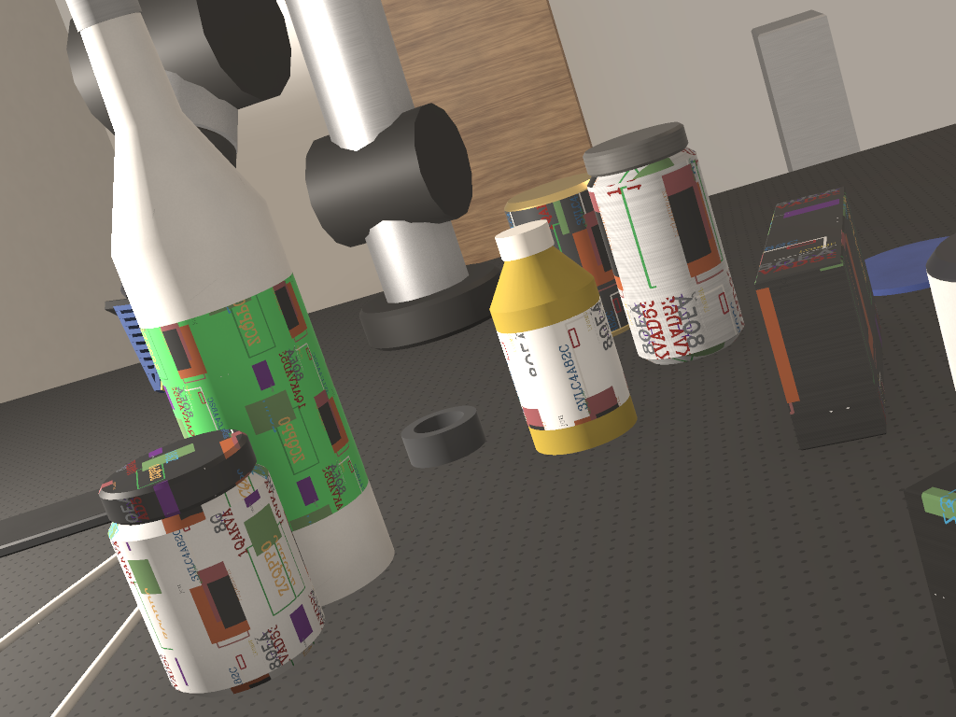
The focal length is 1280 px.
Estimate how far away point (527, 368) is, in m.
0.696
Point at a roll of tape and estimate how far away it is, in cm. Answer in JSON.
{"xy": [443, 436], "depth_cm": 75.1}
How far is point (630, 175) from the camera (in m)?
0.764
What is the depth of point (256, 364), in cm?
58.4
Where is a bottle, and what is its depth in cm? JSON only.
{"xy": [227, 306], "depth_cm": 57.6}
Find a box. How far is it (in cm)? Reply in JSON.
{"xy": [822, 320], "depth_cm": 58.0}
